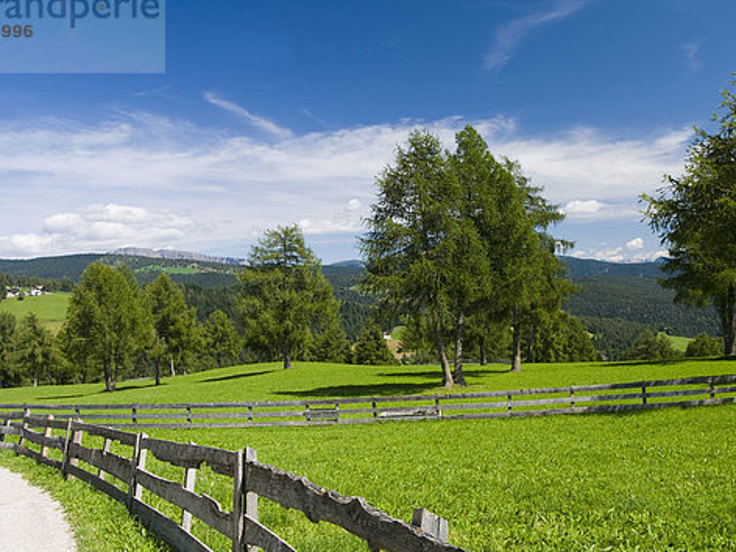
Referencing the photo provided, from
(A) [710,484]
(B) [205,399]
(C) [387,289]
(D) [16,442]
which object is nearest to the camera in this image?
(A) [710,484]

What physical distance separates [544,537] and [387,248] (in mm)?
24611

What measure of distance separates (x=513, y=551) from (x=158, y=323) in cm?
6078

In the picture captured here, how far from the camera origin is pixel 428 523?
12.0 ft

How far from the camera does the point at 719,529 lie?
7589 millimetres

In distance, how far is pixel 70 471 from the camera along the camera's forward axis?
509 inches

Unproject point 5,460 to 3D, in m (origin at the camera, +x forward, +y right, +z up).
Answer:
(17.13, -11.09, -5.67)

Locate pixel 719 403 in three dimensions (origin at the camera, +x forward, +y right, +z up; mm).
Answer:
(20780, 14142, -5117)

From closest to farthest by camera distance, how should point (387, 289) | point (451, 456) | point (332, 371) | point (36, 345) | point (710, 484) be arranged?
point (710, 484) < point (451, 456) < point (387, 289) < point (332, 371) < point (36, 345)

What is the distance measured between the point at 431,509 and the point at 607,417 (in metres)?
13.9

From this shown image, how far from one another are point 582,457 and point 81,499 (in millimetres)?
11480

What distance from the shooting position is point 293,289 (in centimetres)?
5437

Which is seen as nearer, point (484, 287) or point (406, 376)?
point (484, 287)

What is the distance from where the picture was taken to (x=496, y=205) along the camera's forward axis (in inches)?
1390

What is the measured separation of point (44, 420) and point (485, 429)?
14381mm

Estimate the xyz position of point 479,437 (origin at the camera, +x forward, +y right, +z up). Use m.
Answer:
(18.25, 3.85, -5.55)

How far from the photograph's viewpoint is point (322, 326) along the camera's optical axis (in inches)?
2201

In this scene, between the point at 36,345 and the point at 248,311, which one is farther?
the point at 36,345

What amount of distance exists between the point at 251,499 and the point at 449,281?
1023 inches

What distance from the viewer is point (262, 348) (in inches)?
2536

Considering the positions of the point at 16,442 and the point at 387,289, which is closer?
the point at 16,442

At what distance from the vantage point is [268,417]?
2518cm

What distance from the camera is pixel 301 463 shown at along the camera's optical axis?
14.7 metres
